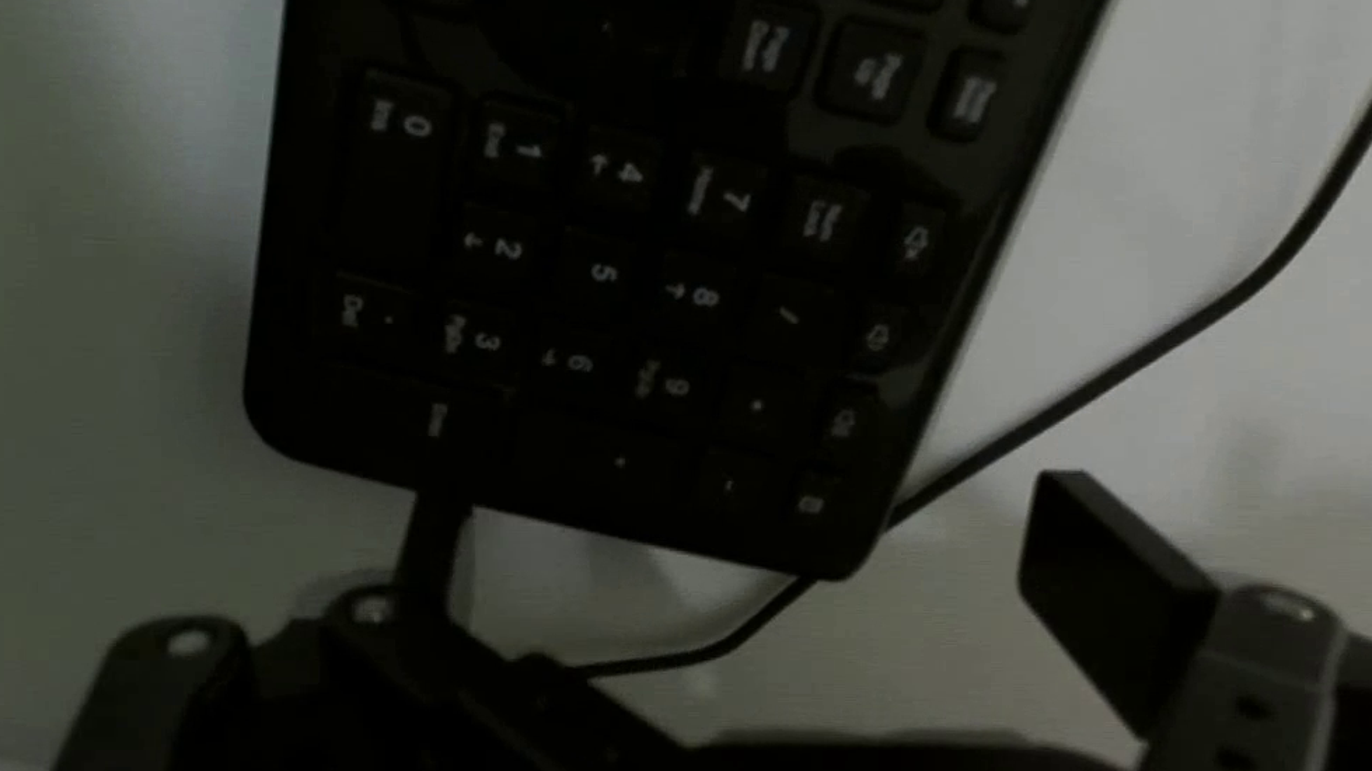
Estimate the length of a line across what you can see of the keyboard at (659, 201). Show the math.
True size ≈ 13.7 cm
Opposite edges: (271, 158), (1005, 240)
Size in the image = √((1005 - 271)² + (240 - 158)²) = 739 px
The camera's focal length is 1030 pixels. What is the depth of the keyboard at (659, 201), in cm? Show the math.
Distance from the camera = focal length · true size / size in the image = 1030 · 13.7 / 739 = 19.1 cm
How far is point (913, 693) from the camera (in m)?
0.271
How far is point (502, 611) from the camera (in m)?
0.252
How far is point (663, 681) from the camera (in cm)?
26.5
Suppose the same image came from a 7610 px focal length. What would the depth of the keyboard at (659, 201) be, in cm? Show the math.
Distance from the camera = focal length · true size / size in the image = 7610 · 13.7 / 739 = 141.1 cm
